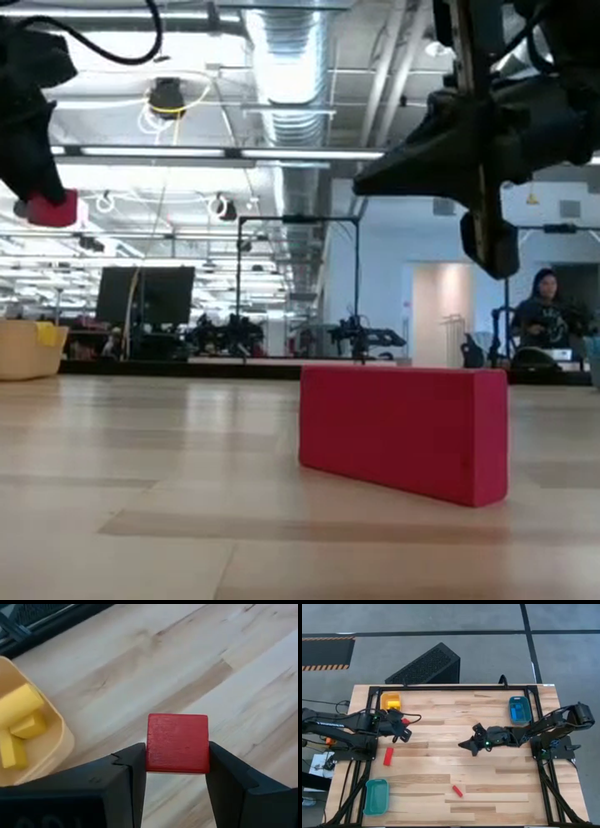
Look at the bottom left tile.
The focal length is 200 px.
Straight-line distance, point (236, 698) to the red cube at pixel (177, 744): 23 centimetres.
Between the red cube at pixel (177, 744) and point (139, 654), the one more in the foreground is the red cube at pixel (177, 744).
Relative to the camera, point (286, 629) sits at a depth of 33 centimetres.
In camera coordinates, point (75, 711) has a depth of 29 centimetres.
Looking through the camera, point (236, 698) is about 29 centimetres away.
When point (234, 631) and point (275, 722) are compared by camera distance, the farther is point (234, 631).
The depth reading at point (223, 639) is 33 centimetres.
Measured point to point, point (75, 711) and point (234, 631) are 28 centimetres apart.
